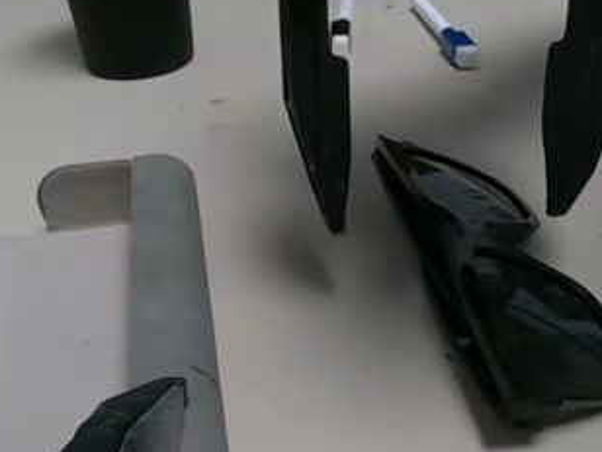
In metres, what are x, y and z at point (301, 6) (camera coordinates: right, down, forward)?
(0.000, -0.059, 0.219)

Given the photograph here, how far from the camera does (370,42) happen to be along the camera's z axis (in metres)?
0.447

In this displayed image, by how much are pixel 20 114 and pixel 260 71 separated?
0.401 feet

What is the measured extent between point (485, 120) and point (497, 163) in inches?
1.68

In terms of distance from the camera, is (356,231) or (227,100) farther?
(227,100)

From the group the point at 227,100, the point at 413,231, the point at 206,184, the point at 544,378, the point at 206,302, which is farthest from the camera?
the point at 227,100

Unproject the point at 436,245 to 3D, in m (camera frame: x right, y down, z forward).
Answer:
(0.043, 0.006, 0.243)

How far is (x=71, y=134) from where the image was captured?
366 mm

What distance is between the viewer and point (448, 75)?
39.8 centimetres

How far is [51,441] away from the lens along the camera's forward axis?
7.73 inches

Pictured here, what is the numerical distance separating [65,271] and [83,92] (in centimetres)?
16.8

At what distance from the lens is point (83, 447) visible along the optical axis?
0.308ft

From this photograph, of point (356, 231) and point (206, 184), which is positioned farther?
point (206, 184)

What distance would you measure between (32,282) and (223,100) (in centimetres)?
15.8

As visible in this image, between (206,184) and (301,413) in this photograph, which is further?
(206,184)

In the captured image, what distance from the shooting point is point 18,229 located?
11.59 inches

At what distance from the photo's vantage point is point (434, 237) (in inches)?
9.68

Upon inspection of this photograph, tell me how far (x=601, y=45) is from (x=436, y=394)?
0.349 feet

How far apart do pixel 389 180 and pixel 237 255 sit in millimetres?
62

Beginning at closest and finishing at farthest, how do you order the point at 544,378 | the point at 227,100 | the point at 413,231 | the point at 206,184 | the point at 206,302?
the point at 544,378 < the point at 206,302 < the point at 413,231 < the point at 206,184 < the point at 227,100

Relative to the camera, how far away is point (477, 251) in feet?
0.759

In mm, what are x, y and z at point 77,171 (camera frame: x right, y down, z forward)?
(-77, -18, 273)

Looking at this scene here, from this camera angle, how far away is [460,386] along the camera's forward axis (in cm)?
20.6
